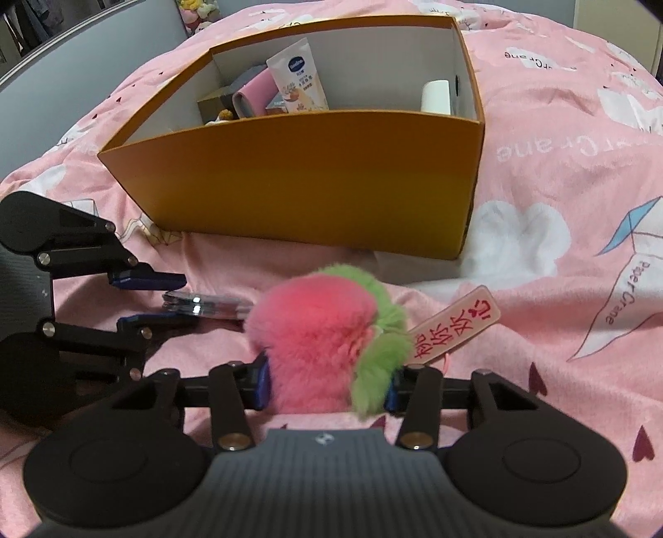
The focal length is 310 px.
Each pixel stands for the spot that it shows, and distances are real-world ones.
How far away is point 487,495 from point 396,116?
146 mm

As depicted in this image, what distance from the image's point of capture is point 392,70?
28.1cm

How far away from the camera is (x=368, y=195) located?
18.2 cm

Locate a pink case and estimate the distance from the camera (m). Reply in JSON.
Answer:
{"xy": [252, 97], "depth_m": 0.261}

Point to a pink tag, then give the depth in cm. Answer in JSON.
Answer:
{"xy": [453, 326], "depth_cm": 14.7}

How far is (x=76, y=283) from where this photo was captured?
0.574 feet

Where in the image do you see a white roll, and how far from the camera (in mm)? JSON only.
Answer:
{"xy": [435, 95], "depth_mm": 220}

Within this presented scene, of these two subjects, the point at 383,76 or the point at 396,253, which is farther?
the point at 383,76

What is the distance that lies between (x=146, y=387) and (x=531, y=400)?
0.11m

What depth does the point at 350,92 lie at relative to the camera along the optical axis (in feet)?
1.06

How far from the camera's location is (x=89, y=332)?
0.12 meters

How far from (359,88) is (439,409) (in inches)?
14.00

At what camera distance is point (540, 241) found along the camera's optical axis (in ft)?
0.55

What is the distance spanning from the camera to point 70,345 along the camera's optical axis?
0.368ft

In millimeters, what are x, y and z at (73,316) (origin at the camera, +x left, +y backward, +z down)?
(178, -163, 27)

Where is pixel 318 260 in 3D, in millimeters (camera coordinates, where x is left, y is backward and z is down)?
(6, -241, -14)

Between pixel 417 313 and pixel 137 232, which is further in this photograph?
pixel 137 232

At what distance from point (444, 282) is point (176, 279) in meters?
0.18

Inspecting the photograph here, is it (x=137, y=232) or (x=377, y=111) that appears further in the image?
(x=137, y=232)

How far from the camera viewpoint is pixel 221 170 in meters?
0.20

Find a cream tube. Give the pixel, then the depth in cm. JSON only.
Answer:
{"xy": [298, 81], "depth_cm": 24.2}
